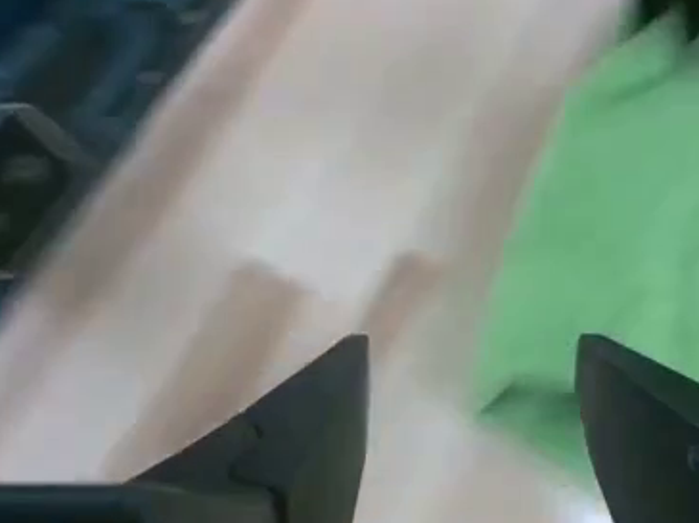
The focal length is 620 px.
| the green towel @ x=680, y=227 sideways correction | right 0.08 metres |
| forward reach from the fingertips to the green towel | 0.10 metres |
